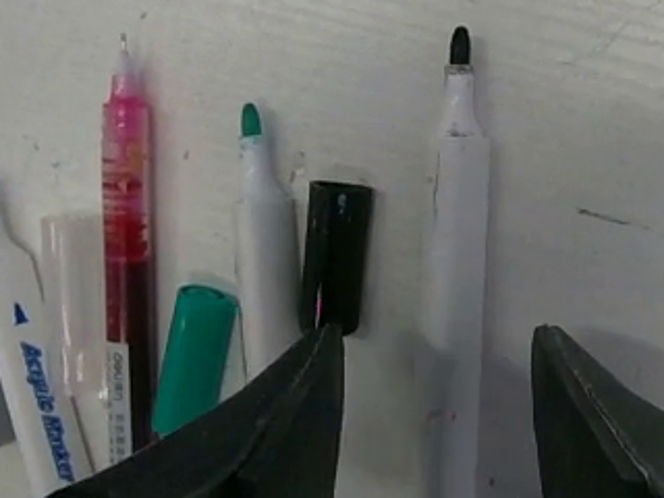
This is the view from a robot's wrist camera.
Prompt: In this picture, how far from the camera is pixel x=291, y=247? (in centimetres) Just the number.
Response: 17.5

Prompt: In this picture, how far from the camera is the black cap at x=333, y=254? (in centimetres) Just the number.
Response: 16.6

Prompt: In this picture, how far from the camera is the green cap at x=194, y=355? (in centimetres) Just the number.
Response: 17.9

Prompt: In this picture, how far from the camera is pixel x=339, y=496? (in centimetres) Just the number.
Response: 17.9

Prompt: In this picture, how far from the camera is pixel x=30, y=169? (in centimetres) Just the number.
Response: 19.5

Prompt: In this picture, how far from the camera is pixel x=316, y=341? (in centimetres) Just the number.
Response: 12.7

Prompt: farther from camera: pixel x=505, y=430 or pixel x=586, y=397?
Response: pixel x=505, y=430

